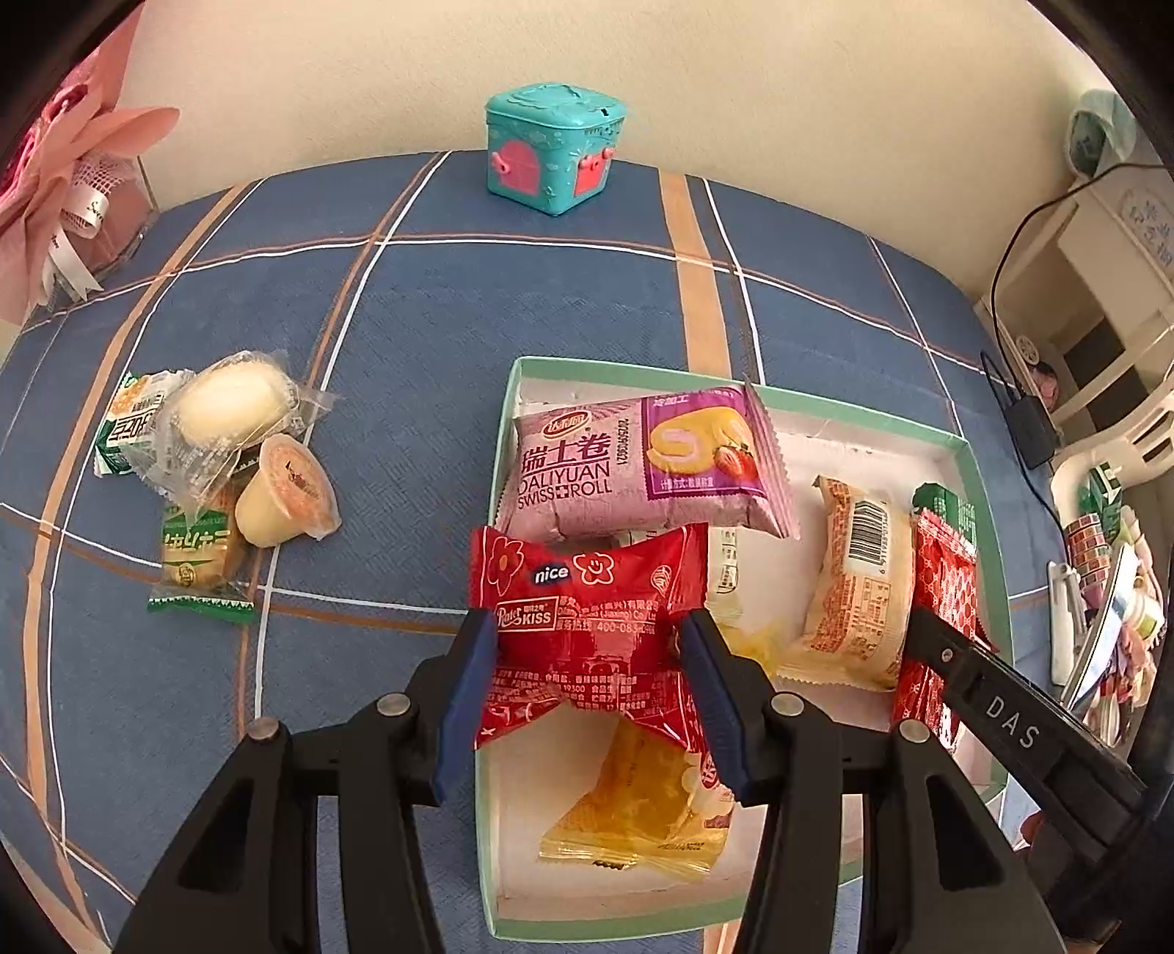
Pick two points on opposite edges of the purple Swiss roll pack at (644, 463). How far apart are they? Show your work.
Physical size ≈ 10.3 cm
Edges: (497, 467), (782, 460)
Size in pixels = √((782 − 497)² + (467 − 460)²) = 285 px
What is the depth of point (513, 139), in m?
0.221
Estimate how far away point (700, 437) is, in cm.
14.1
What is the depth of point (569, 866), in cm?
13.6
